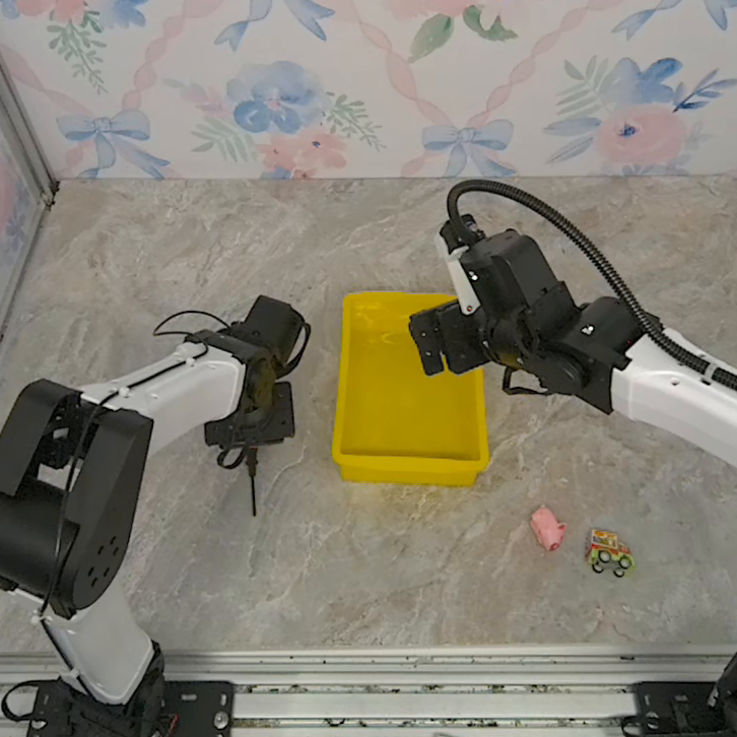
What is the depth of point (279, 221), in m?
1.178
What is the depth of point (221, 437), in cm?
85.7
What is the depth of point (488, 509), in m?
0.894
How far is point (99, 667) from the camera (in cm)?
59.6
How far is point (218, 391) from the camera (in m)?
0.654
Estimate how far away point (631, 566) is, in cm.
83.6
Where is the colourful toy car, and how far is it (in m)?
(603, 550), 0.840 m
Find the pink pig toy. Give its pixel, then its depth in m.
(544, 524), 0.860 m
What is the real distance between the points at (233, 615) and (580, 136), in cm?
84.1
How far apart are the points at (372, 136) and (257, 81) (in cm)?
19.9
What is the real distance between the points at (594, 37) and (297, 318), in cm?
58.7
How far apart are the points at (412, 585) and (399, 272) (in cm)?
43.9
